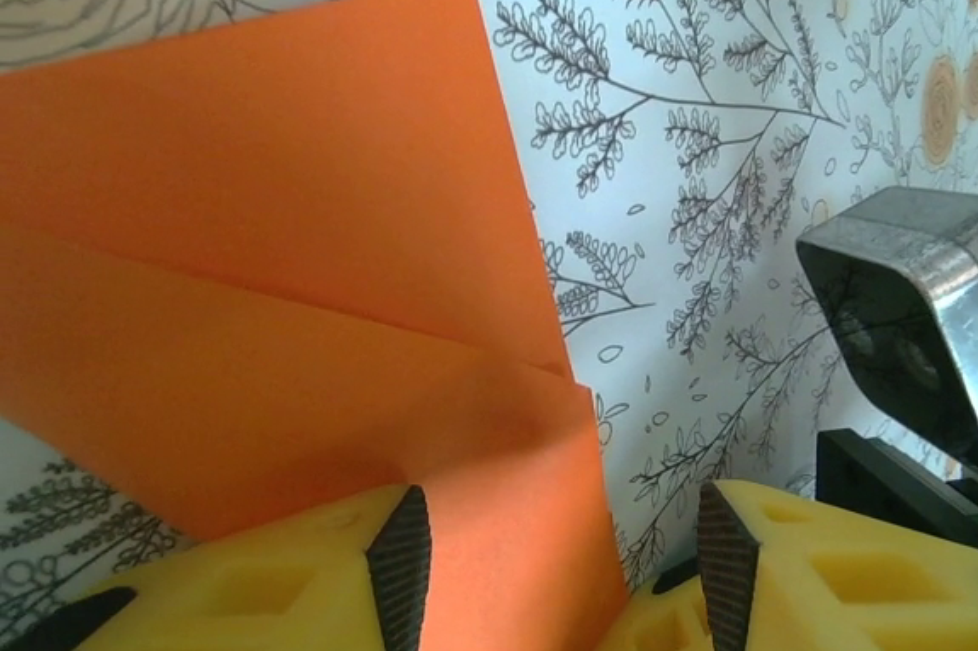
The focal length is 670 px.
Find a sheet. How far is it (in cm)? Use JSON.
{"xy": [739, 46], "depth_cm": 14.2}
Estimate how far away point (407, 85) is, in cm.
8.7
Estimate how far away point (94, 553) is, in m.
0.070
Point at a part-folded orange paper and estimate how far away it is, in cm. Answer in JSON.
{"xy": [278, 308], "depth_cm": 7.9}
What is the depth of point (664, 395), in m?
0.138
